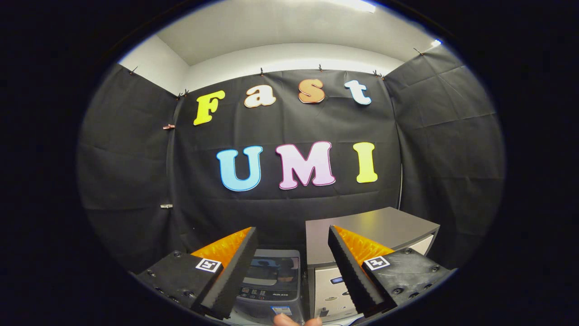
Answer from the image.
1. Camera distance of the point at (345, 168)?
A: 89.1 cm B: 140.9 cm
A
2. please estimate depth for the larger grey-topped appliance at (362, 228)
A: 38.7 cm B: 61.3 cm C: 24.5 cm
A
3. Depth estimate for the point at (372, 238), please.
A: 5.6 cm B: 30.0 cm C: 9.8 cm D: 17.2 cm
B
